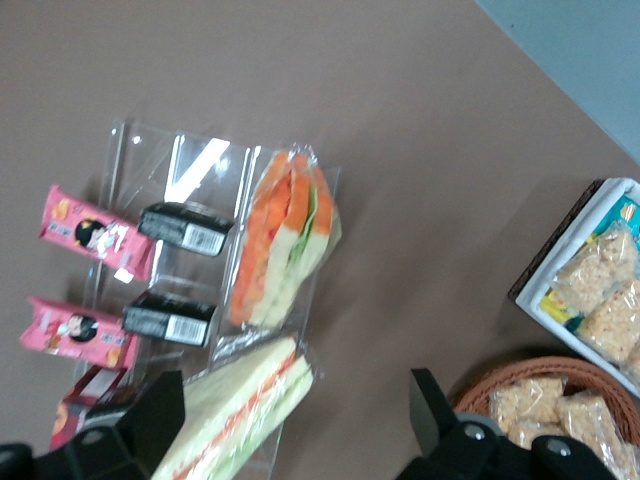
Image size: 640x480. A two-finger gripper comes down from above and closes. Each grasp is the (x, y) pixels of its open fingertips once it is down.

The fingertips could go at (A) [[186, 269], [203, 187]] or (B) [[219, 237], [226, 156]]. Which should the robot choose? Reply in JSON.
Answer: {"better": "A", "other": "finger_hits_object"}

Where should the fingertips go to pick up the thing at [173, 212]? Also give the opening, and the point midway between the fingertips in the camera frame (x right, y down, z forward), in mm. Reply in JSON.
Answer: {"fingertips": [[183, 254], [199, 200]], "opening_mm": 53, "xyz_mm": [-124, -12, 358]}

